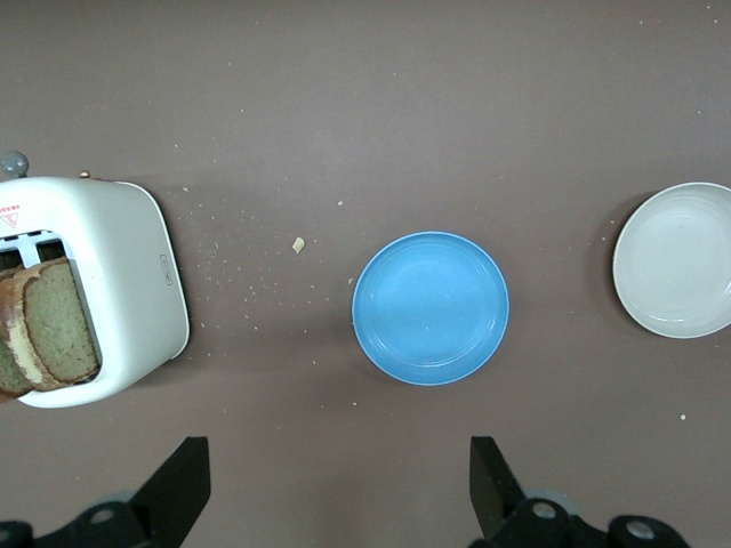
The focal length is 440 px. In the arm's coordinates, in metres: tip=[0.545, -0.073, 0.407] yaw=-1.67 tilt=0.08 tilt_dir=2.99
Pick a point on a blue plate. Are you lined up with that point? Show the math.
Blue plate: at (430, 299)
Going straight down, the gripper lands at: (362, 276)
Gap right in the image ≈ 0.086 m
Gap up in the image ≈ -0.034 m
Image right, in the arm's axes = (cos(yaw), sin(yaw)) = (cos(-1.67), sin(-1.67)) = (-0.099, -0.995)
Image up, in the arm's axes = (-sin(yaw), cos(yaw)) = (0.995, -0.099)
Move = gap right · image right + gap up · image up = 0.086 · (-0.099, -0.995) + (-0.034) · (0.995, -0.099) = (-0.042, -0.082) m
Goal = tip + move = (0.545, -0.073) + (-0.042, -0.082) = (0.503, -0.155) m
Distance to move = √((-0.042)² + (-0.082)²) = 0.092 m
Lined up (within 0.02 m)? 0.092 ≥ 0.02, so no
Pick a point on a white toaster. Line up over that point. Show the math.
White toaster: at (107, 225)
Going straight down, the gripper lands at: (362, 276)
Gap right in the image ≈ -0.246 m
Gap up in the image ≈ 0.073 m
Image right, in the arm's axes = (cos(yaw), sin(yaw)) = (cos(-1.67), sin(-1.67)) = (-0.099, -0.995)
Image up, in the arm's axes = (-sin(yaw), cos(yaw)) = (0.995, -0.099)
Move = gap right · image right + gap up · image up = -0.246 · (-0.099, -0.995) + 0.073 · (0.995, -0.099) = (0.097, 0.238) m
Goal = tip + move = (0.545, -0.073) + (0.097, 0.238) = (0.642, 0.165) m
Distance to move = √(0.097² + 0.238²) = 0.257 m
Already lined up (within 0.02 m)? 0.257 ≥ 0.02, so no
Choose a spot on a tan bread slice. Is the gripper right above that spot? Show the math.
Tan bread slice: at (14, 383)
Going straight down, the gripper lands at: (362, 276)
Gap right in the image ≈ -0.298 m
Gap up in the image ≈ -0.058 m
Image right, in the arm's axes = (cos(yaw), sin(yaw)) = (cos(-1.67), sin(-1.67)) = (-0.099, -0.995)
Image up, in the arm's axes = (-sin(yaw), cos(yaw)) = (0.995, -0.099)
Move = gap right · image right + gap up · image up = -0.298 · (-0.099, -0.995) + (-0.058) · (0.995, -0.099) = (-0.028, 0.302) m
Goal = tip + move = (0.545, -0.073) + (-0.028, 0.302) = (0.517, 0.229) m
Distance to move = √((-0.028)² + 0.302²) = 0.303 m
Lined up (within 0.02 m)? 0.303 ≥ 0.02, so no
